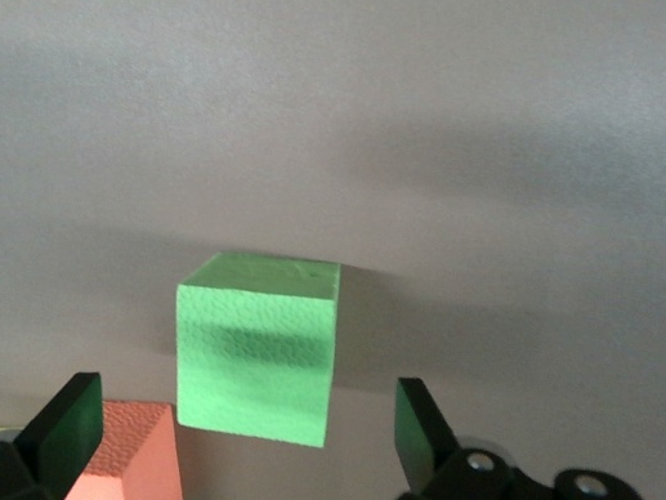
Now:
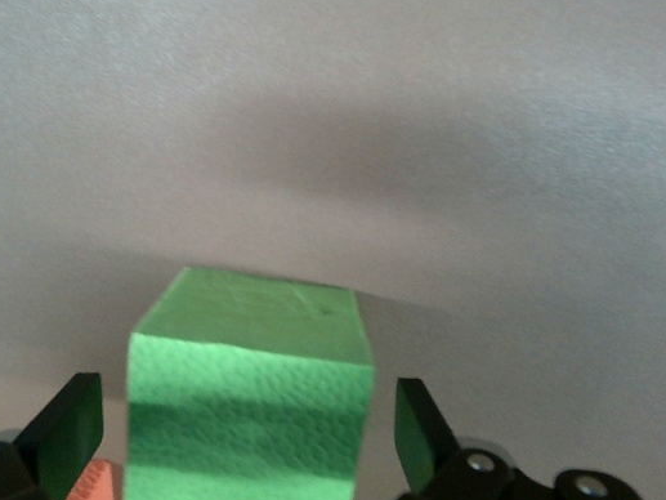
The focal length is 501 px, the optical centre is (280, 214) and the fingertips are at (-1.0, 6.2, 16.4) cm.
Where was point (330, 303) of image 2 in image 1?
[319, 270]
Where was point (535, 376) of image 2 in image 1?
[483, 326]
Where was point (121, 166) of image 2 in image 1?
[170, 182]
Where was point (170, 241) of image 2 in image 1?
[206, 233]
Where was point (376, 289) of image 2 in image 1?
[358, 262]
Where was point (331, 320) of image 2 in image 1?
[316, 279]
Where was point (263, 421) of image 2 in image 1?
[264, 341]
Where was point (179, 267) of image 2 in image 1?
[213, 252]
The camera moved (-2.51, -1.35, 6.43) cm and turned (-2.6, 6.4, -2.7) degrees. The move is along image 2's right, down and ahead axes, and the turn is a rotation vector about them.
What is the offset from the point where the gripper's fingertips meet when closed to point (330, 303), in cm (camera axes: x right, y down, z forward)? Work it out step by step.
Same point in image 1: (319, 270)
Lens distortion: small
Corrected for the turn = (319, 270) rotated by (2.6, -6.4, 2.7) degrees = (261, 247)
Parallax in x = 261 − 330 = -69 px
Pixels from centre = 261 − 280 = -19 px
Depth = (focal length × move right − pixels from centre × move ahead) / parallax = (501 × (-2.51) − (-19) × 6.43) / (-69) = (-1257.51 − (-122.17)) / (-69) = -1135.34 / (-69) = 16.5 cm
Right of the camera = (x − centre x) × depth / focal length = (330 − 280) × 16.5 / 501 = 1.6 cm
Down from the camera = (y − centre y) × depth / focal length = (303 − 214) × 16.5 / 501 = 2.9 cm
Offset = (right, down, depth) − fingertips = (1.6, 2.9, 16.5) − (-1.0, 6.2, 16.4) = (2.6, -3.3, 0.1) cm
Would closing now pinch that exact spot? no
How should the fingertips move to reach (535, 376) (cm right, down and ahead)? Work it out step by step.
Same point in image 1: (483, 326)
Lens distortion: small
Corrected for the turn = (483, 326) rotated by (2.6, -6.4, 2.7) degrees = (414, 306)
Parallax in x = 414 − 535 = -121 px
Pixels from centre = 414 − 280 = 134 px
Depth = (focal length × move right − pixels from centre × move ahead) / parallax = (501 × (-2.51) − 134 × 6.43) / (-121) = (-1257.51 − 861.62) / (-121) = -2119.13 / (-121) = 17.5 cm
Right of the camera = (x − centre x) × depth / focal length = (535 − 280) × 17.5 / 501 = 8.9 cm
Down from the camera = (y − centre y) × depth / focal length = (376 − 214) × 17.5 / 501 = 5.7 cm
Offset = (right, down, depth) − fingertips = (8.9, 5.7, 17.5) − (-1.0, 6.2, 16.4) = (9.9, -0.5, 1.1) cm
Would closing now pinch that exact spot? no
